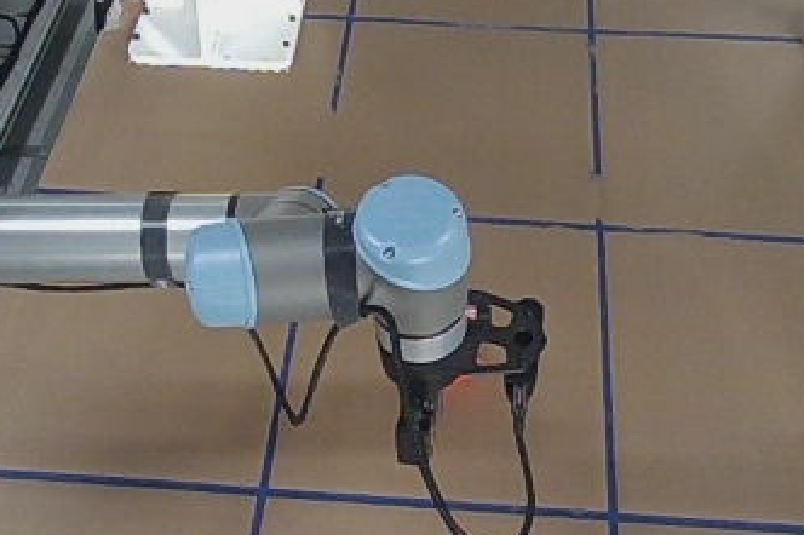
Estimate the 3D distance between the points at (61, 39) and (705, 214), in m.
2.087
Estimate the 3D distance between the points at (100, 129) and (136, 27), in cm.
21.3
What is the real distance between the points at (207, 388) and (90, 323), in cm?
18.9
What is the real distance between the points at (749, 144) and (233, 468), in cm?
86.3
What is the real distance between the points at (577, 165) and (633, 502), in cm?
49.9
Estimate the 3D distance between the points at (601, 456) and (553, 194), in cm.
38.9
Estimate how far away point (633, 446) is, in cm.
105.7
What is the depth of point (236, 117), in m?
1.355
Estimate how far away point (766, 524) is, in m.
1.004
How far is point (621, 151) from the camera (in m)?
1.318
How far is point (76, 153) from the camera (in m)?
1.313
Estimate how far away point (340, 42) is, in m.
1.450
